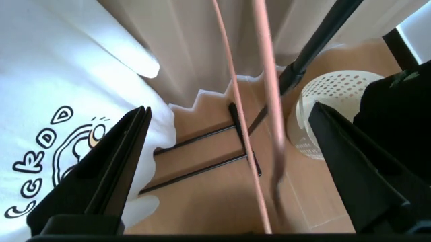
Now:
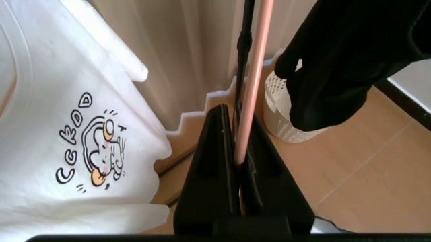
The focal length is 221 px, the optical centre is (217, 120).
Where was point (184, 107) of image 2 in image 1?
[203, 85]
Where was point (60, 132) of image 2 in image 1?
[16, 164]
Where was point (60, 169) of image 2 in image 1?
[13, 208]
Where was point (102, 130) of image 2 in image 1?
[86, 139]
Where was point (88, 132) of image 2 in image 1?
[65, 148]
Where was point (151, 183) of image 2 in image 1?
[146, 174]
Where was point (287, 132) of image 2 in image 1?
[307, 150]
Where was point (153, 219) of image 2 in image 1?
[137, 216]
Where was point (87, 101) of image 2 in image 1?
[65, 115]
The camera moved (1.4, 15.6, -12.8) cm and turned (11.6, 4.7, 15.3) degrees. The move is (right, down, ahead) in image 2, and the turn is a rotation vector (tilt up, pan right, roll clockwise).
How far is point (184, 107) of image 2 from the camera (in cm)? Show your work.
Same point in image 1: (203, 85)
Lens distortion: small
Without the rotation = (203, 85) rotated by (-11.6, -4.7, -15.3) degrees = (182, 137)
Shift in y = 137 - 107 = 30 px
Pixels from centre = 137 - 120 = 17 px
Depth = (focal length · move down - pixels from centre · move ahead) / shift = (221 · 15.6 - 17 · (-12.8)) / 30 = (3447.6 - (-217.6)) / 30 = 3665.2 / 30 = 122.2 cm
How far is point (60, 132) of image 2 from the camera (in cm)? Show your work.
Same point in image 1: (16, 164)
Lens distortion: too large to triangulate
Estimated depth ≈ 35.6 cm
